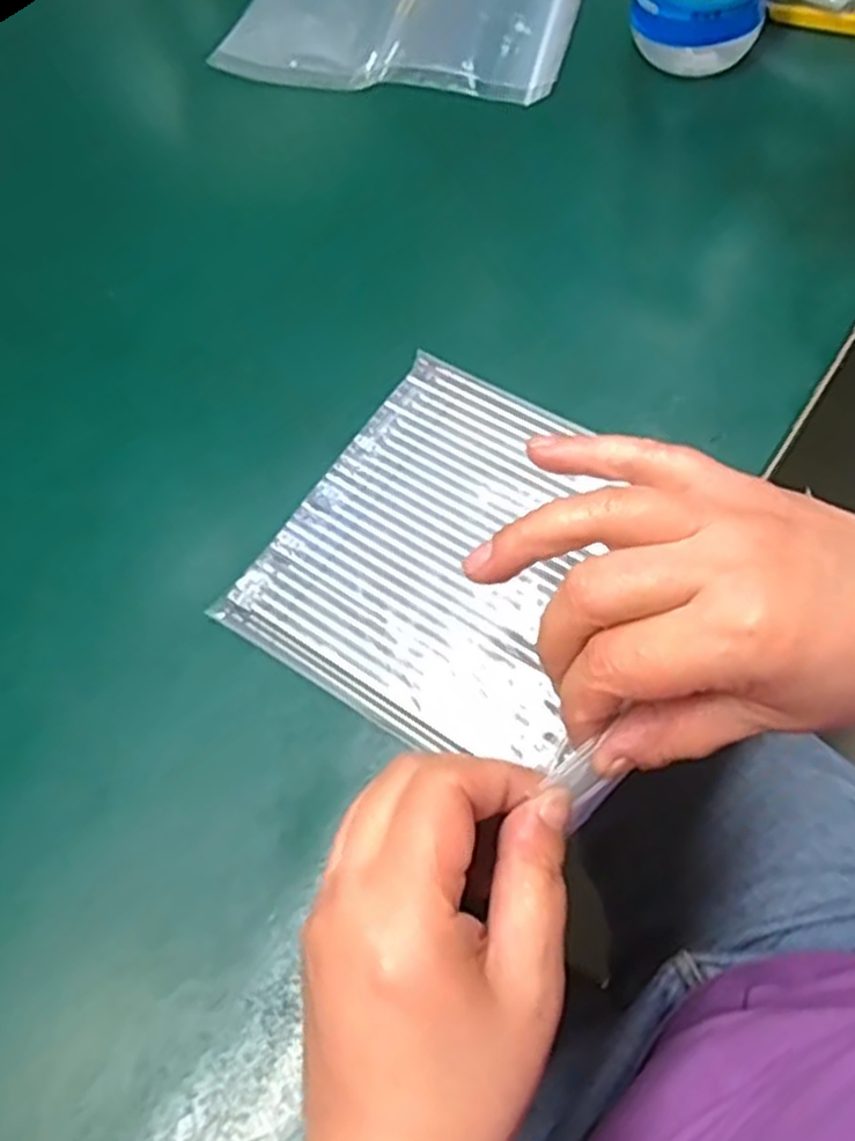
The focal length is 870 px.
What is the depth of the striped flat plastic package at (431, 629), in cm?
32.2
